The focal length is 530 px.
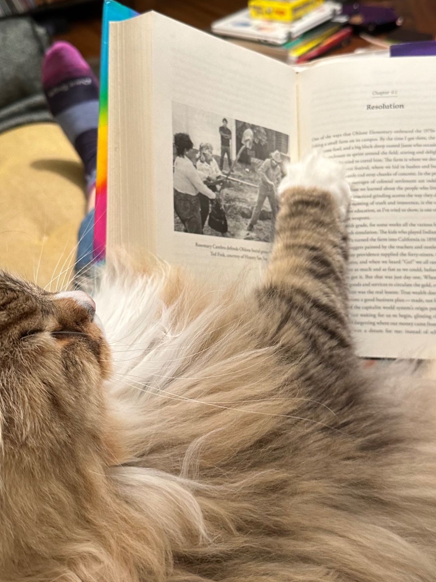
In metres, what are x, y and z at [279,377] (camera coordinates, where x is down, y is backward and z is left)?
(0.11, -0.68, -0.08)

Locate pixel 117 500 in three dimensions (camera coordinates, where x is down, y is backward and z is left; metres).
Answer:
(0.21, -0.56, 0.10)

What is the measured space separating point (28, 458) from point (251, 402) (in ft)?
0.90

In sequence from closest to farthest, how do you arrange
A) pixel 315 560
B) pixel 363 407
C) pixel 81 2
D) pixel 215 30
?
pixel 315 560, pixel 363 407, pixel 215 30, pixel 81 2

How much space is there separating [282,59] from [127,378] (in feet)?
3.72

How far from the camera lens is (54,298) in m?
0.63

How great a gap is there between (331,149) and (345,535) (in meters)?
0.56

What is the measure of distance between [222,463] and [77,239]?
792 millimetres

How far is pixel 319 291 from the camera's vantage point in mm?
758

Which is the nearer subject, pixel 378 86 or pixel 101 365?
pixel 101 365

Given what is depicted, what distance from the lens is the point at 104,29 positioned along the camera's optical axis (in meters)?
0.77

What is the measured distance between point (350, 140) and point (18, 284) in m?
0.55

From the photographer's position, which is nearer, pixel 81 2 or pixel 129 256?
pixel 129 256

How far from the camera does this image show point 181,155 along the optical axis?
0.77 meters

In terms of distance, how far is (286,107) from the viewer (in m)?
0.88

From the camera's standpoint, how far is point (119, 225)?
73cm

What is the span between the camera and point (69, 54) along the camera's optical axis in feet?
5.21

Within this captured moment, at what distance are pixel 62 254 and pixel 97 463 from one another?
668mm

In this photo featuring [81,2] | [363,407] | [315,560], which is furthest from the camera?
[81,2]

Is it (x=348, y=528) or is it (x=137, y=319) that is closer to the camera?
(x=348, y=528)

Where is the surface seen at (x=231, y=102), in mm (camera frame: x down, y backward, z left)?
(-294, -814, -21)

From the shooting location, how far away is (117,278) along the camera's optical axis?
78cm

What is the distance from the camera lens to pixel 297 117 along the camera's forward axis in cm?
89
